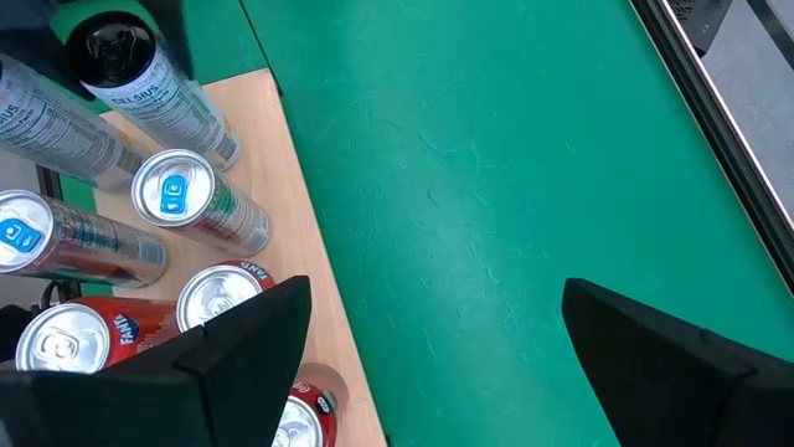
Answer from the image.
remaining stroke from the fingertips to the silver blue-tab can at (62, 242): 14.0 centimeters
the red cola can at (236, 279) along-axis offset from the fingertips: 13.1 centimeters
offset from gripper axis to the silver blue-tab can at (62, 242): left by 22.7 centimeters, down by 4.5 centimeters
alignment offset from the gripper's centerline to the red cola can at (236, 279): left by 11.4 centimeters, down by 6.6 centimeters
